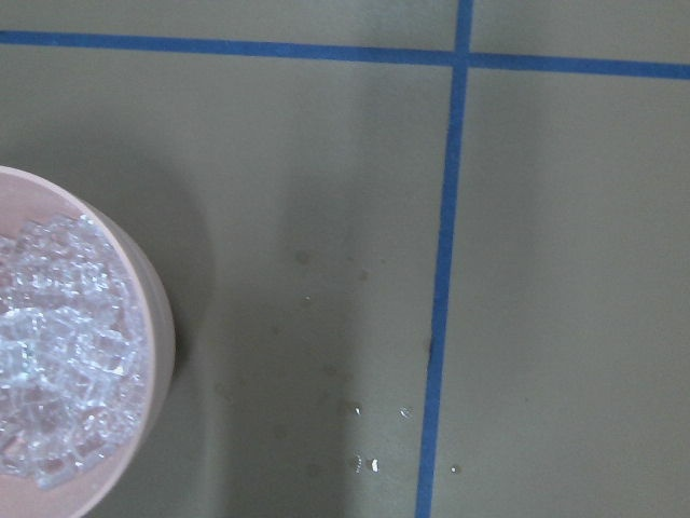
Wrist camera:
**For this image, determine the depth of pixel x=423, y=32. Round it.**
34 centimeters

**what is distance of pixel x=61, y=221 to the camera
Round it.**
32 centimeters

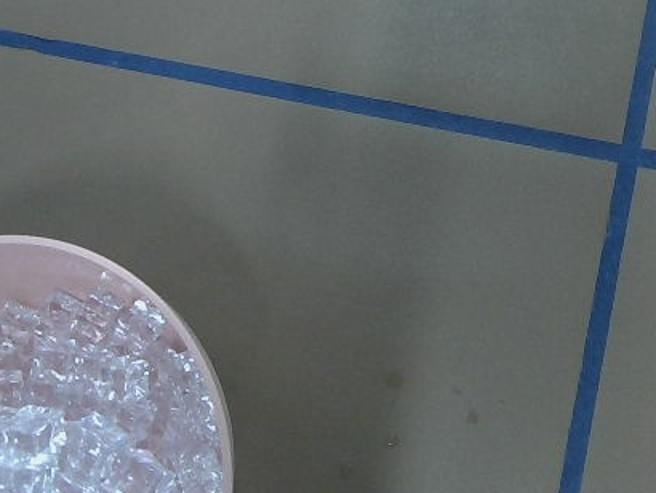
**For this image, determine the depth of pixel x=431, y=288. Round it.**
40 centimeters

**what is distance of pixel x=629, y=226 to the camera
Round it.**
39 centimeters

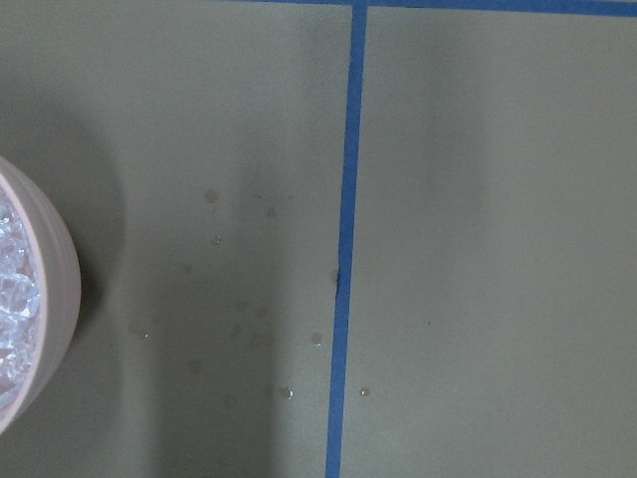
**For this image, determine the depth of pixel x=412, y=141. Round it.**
32 centimeters

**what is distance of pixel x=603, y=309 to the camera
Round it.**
32 centimeters

